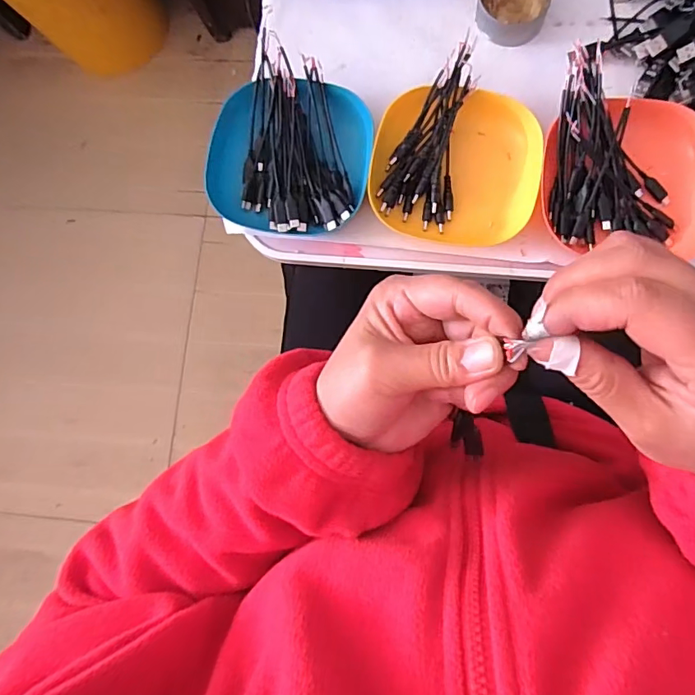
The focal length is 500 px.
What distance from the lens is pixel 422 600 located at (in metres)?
0.226

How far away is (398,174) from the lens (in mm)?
418

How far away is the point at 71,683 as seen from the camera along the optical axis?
0.729 feet

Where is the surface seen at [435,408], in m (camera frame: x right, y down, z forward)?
(0.050, 0.031, 0.271)

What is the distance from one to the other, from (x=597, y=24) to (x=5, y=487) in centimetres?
127.8

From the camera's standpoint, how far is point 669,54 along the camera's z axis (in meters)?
0.377

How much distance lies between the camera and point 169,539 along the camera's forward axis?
30.5 centimetres

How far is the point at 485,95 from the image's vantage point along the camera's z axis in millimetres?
400

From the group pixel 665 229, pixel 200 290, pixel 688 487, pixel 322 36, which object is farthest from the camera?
pixel 200 290

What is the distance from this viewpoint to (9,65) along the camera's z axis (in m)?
1.150

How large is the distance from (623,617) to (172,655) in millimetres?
202

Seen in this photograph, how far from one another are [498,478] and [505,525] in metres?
0.039

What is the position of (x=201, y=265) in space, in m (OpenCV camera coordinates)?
(-0.283, -0.172, 1.031)

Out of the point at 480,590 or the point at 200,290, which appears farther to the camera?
the point at 200,290

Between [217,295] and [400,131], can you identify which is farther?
[217,295]

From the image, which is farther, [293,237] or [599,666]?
[293,237]

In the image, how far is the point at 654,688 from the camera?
0.591ft

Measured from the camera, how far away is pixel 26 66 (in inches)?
44.92

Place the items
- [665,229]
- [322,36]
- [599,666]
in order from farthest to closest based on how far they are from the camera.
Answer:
[322,36] > [665,229] > [599,666]

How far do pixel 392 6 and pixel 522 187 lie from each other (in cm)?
22.8

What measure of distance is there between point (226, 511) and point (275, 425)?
0.213 feet

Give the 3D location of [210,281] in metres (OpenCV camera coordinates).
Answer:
(-0.266, -0.140, 1.041)

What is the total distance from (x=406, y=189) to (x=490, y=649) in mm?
338
